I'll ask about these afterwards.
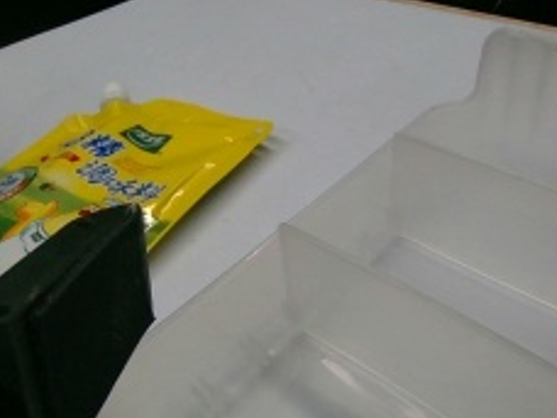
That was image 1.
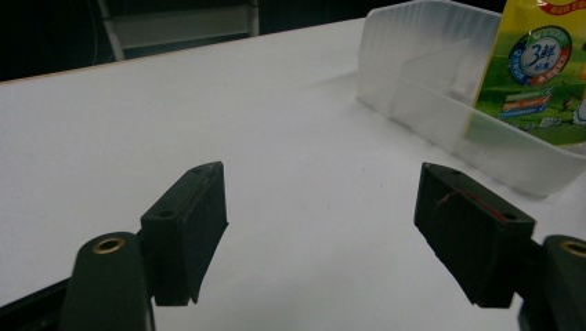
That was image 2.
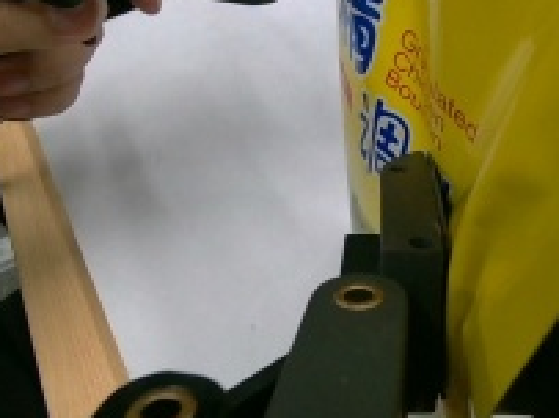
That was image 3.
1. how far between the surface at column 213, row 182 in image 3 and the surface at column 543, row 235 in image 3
25.0cm
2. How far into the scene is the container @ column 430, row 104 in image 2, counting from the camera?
27.5cm
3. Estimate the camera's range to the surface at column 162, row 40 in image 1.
52.4cm
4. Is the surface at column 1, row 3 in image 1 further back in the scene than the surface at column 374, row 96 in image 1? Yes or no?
yes
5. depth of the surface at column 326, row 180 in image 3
27.9cm
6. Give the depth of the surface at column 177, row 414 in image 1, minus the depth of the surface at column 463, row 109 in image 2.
-4.9cm
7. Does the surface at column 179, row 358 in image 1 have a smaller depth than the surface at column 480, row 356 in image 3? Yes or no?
no
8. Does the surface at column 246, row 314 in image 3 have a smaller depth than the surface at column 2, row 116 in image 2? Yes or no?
yes
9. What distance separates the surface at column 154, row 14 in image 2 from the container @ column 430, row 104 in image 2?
155.8cm
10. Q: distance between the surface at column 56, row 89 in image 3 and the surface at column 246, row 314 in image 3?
11.6cm
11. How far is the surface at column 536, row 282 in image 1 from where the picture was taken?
22.1cm
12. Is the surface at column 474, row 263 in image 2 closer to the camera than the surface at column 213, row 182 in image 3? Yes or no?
yes
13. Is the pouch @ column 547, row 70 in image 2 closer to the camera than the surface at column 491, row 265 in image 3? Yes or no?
no
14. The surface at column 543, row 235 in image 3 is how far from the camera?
5.9cm
